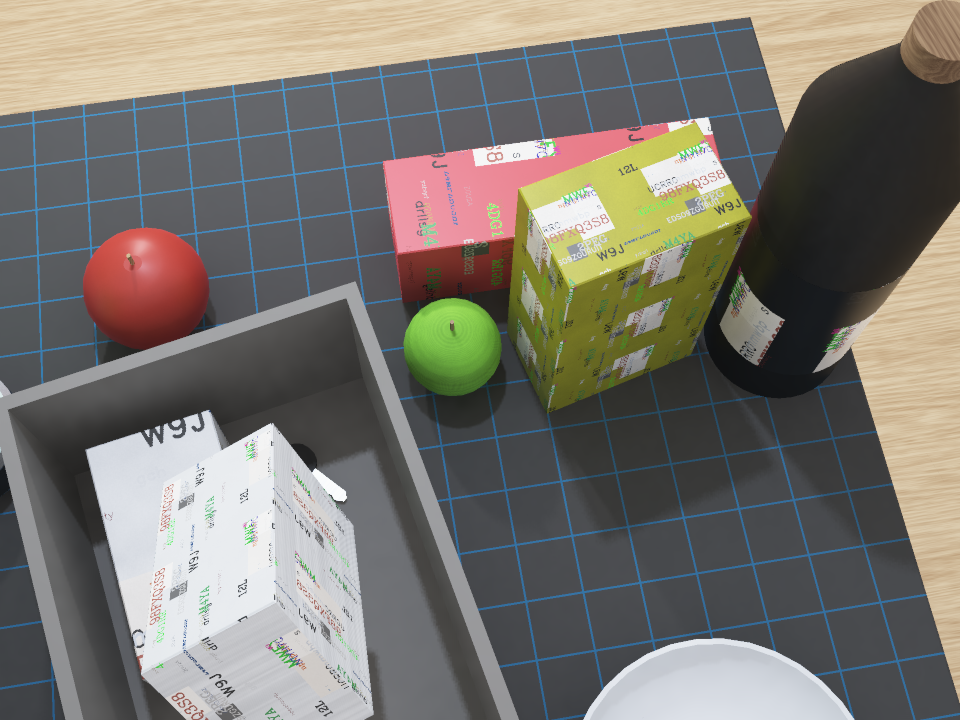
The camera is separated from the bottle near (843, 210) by 56.1 cm.
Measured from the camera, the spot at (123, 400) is 67.3 cm away.
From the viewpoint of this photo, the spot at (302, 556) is 53.6 cm away.
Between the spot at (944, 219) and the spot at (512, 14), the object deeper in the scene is the spot at (512, 14).
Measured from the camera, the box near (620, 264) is 60.1 cm away.
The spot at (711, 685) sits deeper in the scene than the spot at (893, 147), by 15.5 cm.
